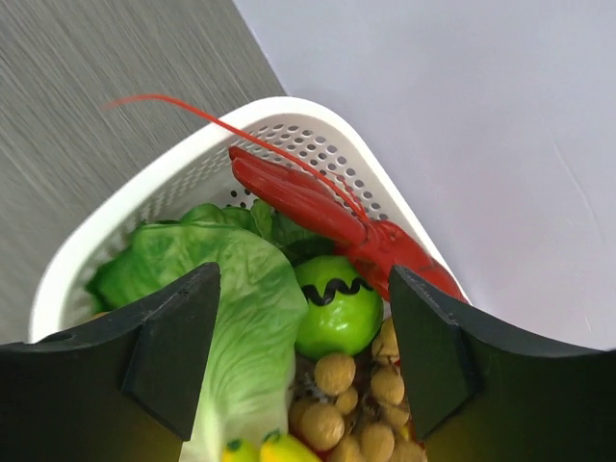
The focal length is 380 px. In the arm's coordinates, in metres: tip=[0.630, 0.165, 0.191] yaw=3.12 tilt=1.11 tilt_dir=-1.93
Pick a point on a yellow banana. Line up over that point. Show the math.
Yellow banana: pixel (279, 448)
Spot straight below the gripper: (239, 276)
Gap right in the image ~ 0.019 m
Gap up in the image ~ -0.086 m
Image right, in the arm's axes = (cos(yaw), sin(yaw)) = (cos(3.12), sin(3.12)) = (-1.000, 0.022)
Image up, in the arm's axes = (-sin(yaw), cos(yaw)) = (-0.022, -1.000)
Move = gap right * image right + gap up * image up = 0.019 * (-1.000, 0.022) + (-0.086) * (-0.022, -1.000) = (-0.017, 0.086) m
Target = tip + move = (0.630, 0.165) + (-0.017, 0.086) = (0.613, 0.251) m
Length of the move = sqrt((-0.017)**2 + 0.086**2) = 0.088 m
Already lined up (within 0.02 m)? 0.088 >= 0.02, so no
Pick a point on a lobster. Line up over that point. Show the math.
Lobster: pixel (375, 244)
Spot straight below the gripper: (239, 276)
Gap right in the image ~ 0.077 m
Gap up in the image ~ 0.020 m
Image right, in the arm's axes = (cos(yaw), sin(yaw)) = (cos(3.12), sin(3.12)) = (-1.000, 0.022)
Image up, in the arm's axes = (-sin(yaw), cos(yaw)) = (-0.022, -1.000)
Move = gap right * image right + gap up * image up = 0.077 * (-1.000, 0.022) + 0.020 * (-0.022, -1.000) = (-0.077, -0.018) m
Target = tip + move = (0.630, 0.165) + (-0.077, -0.018) = (0.553, 0.147) m
Length of the move = sqrt((-0.077)**2 + (-0.018)**2) = 0.079 m
Already lined up (within 0.02 m)? 0.079 >= 0.02, so no
